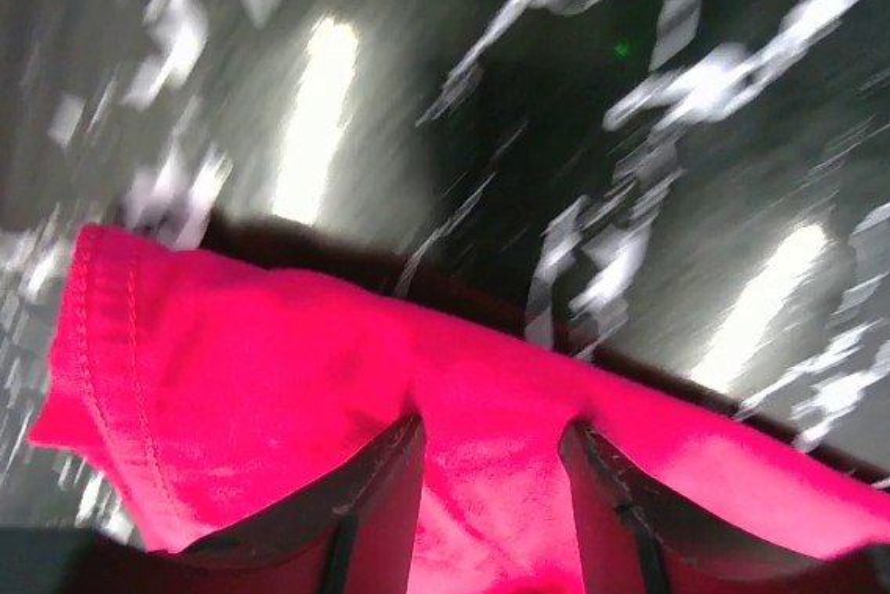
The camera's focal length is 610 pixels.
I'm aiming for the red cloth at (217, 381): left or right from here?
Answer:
Left.
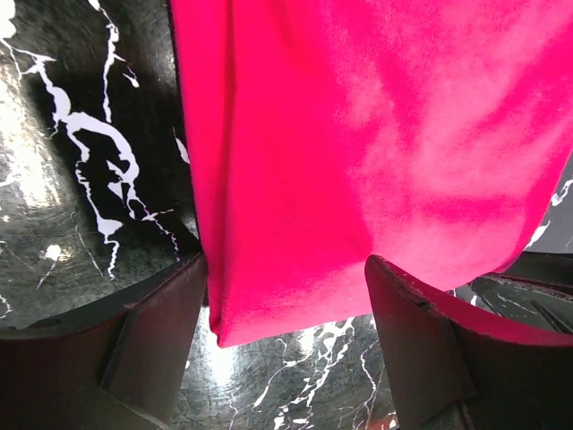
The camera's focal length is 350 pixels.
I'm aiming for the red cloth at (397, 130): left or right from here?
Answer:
Right.
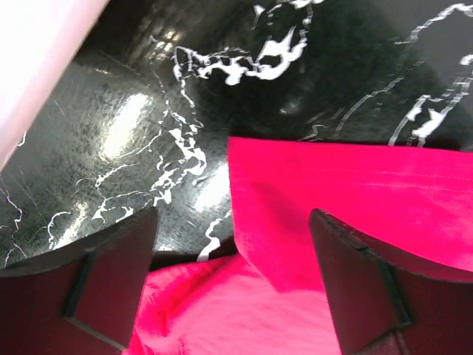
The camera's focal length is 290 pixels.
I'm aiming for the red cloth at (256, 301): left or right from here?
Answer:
Right.
